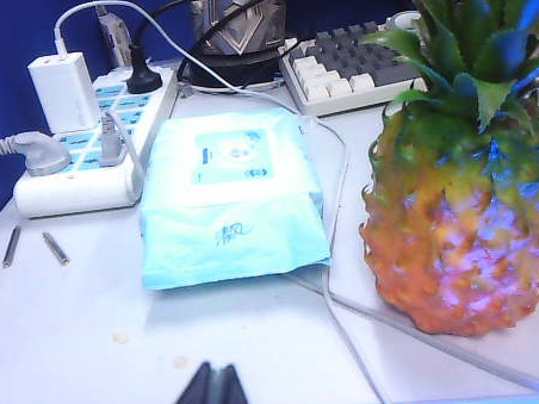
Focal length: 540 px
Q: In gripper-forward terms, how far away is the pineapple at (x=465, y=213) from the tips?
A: Something like 13.1 cm.
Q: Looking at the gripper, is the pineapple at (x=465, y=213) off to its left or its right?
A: I'd say right.
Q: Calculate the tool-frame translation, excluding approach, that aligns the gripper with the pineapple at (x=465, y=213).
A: Go 9.3 cm to the right and 5.8 cm down.
